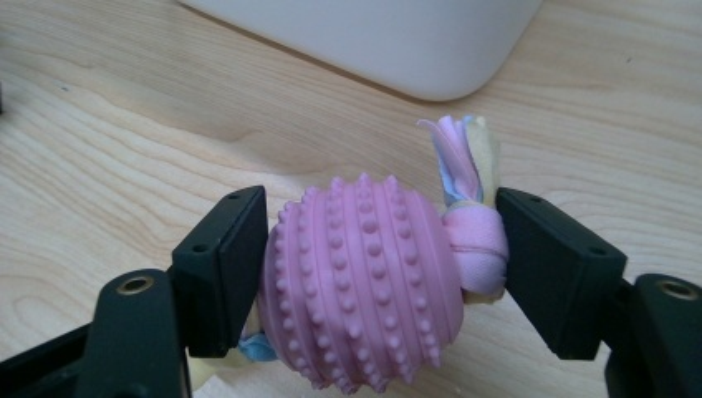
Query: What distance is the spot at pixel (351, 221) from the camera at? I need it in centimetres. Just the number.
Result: 7.4
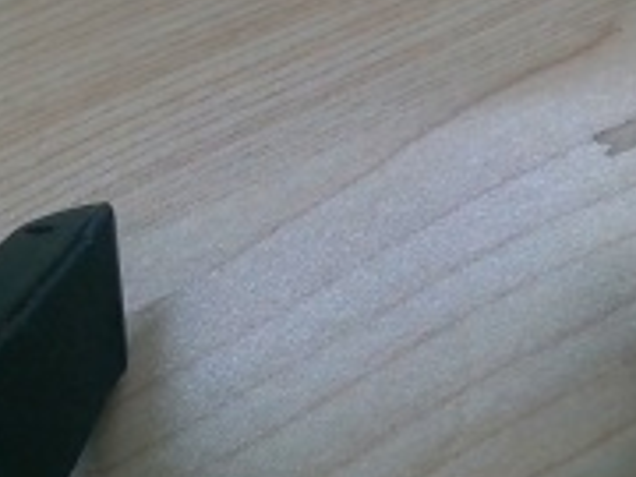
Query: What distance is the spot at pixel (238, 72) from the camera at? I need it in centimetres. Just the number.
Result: 12.8
